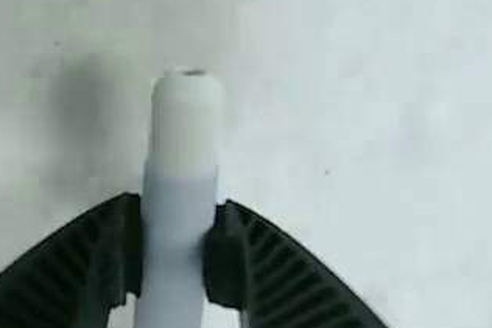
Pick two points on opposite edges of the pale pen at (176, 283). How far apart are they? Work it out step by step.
True span ≈ 1.2 cm
Edge pixels: (141, 281), (203, 285)
Apparent span = √((203 - 141)² + (285 - 281)²) = 62 px
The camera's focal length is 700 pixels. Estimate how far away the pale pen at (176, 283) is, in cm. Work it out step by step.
Depth = focal length × true span / apparent span = 700 × 1.2 / 62 = 13.5 cm
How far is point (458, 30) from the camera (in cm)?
14.2
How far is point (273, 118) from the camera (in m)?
0.14
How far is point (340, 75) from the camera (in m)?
0.14
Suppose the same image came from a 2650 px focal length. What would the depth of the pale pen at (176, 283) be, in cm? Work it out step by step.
Depth = focal length × true span / apparent span = 2650 × 1.2 / 62 = 51.3 cm
